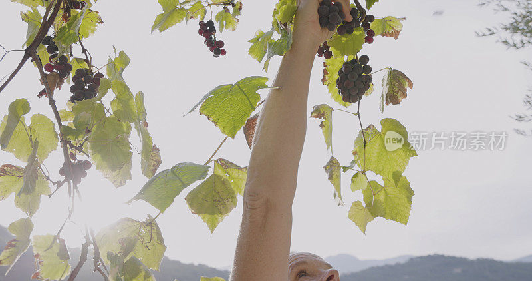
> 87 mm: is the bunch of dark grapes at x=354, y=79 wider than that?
no
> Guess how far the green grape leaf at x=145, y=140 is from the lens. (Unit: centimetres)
86.1 cm
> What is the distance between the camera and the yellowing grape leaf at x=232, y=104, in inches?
27.9 in
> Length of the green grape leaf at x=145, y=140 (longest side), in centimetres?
13.7 cm
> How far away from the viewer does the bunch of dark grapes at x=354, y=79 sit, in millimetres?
895 mm
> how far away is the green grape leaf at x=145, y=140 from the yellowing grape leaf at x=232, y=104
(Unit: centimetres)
21.6 cm
